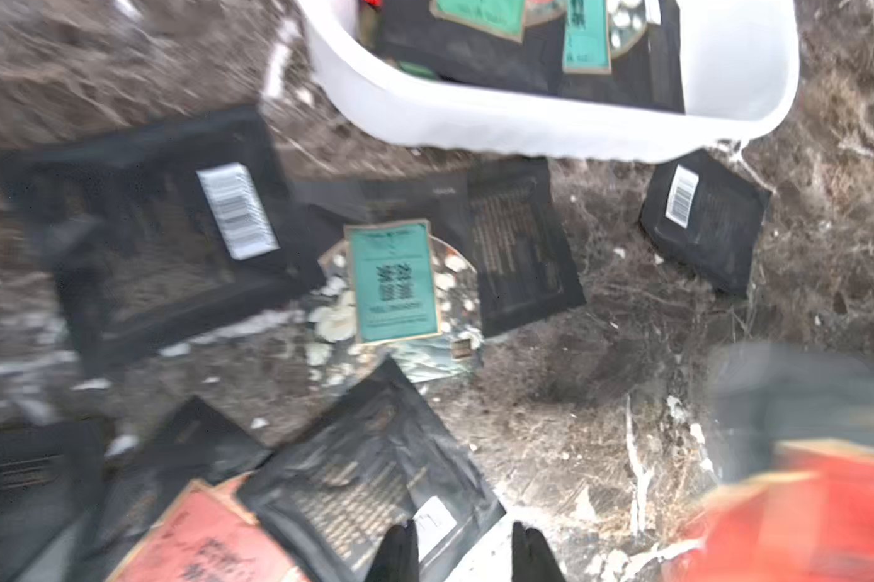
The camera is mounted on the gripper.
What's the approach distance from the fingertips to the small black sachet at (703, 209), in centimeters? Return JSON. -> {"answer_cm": 20.3}
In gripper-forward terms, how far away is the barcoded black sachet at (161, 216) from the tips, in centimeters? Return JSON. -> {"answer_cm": 9.7}
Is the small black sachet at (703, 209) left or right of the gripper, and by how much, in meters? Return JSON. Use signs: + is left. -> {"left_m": -0.143}
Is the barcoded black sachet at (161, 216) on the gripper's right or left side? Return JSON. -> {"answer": "left"}
